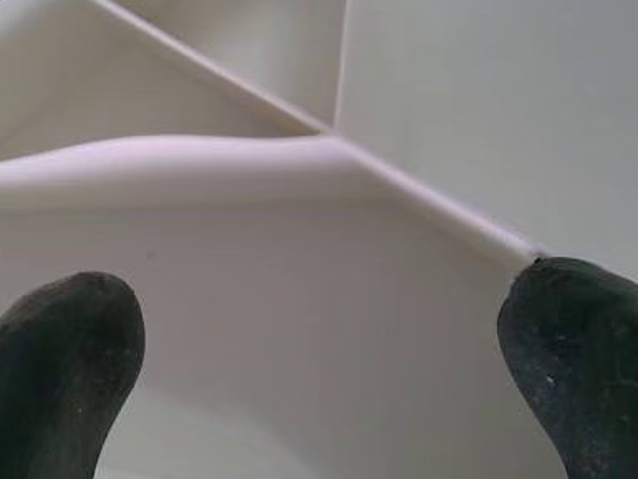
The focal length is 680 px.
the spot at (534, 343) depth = 9.2 cm
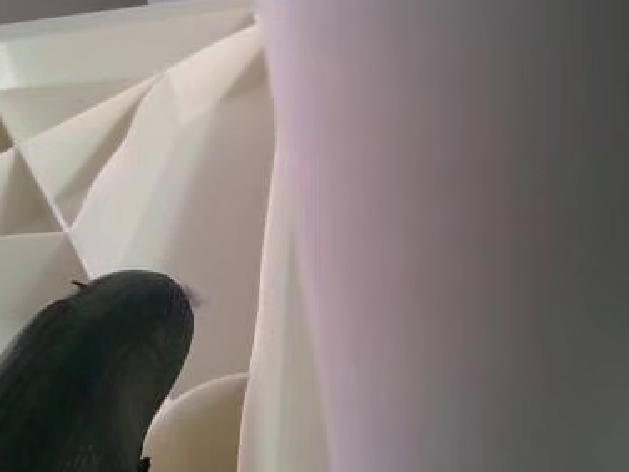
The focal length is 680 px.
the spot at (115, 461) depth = 8.0 cm
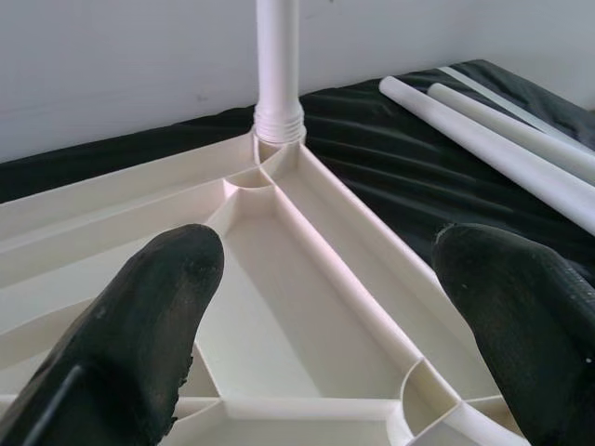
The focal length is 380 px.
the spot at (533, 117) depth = 60.0 cm
